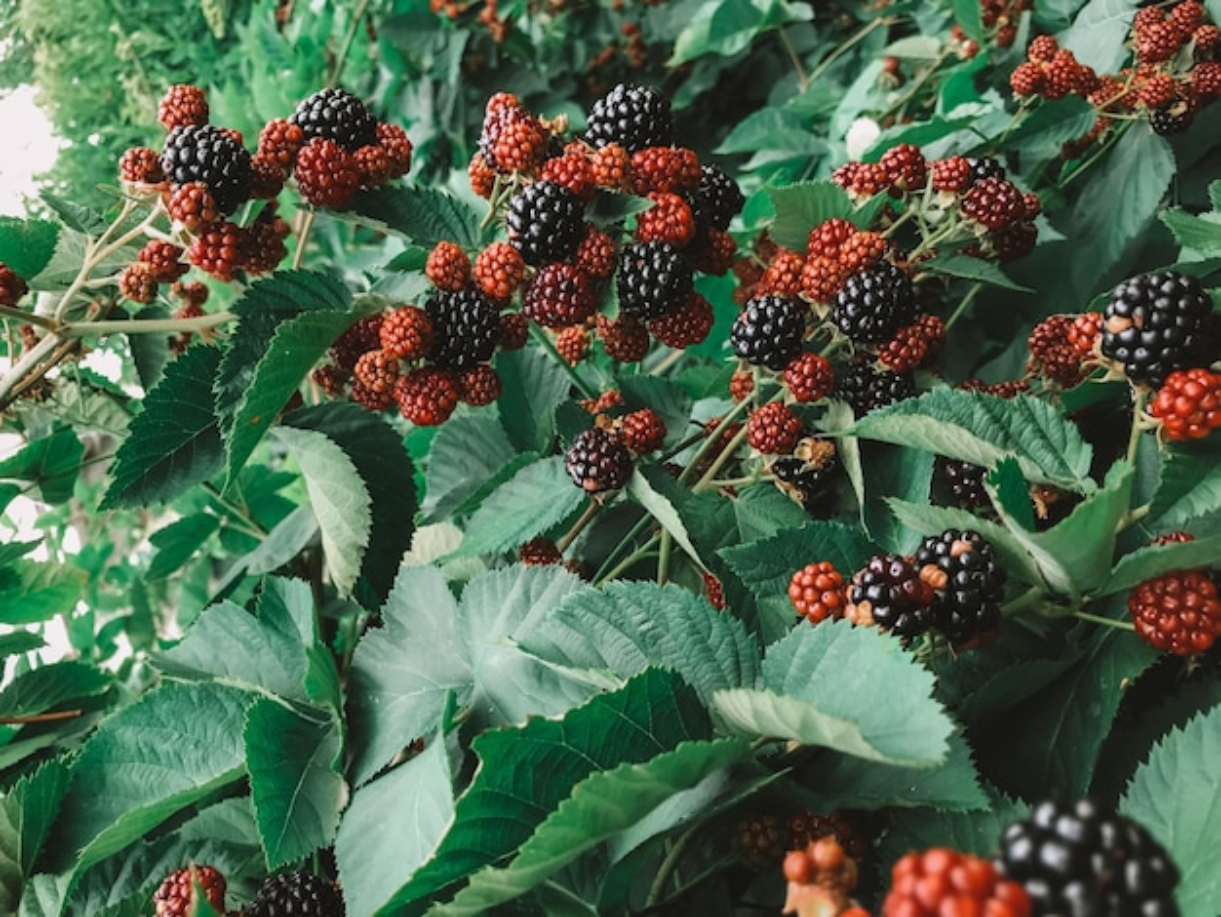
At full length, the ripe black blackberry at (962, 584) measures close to 23 mm.
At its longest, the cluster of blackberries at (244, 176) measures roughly 86 mm.
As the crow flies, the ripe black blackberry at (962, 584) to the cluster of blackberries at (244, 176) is 216 mm.
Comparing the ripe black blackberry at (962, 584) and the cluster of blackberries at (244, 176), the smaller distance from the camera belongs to the ripe black blackberry.
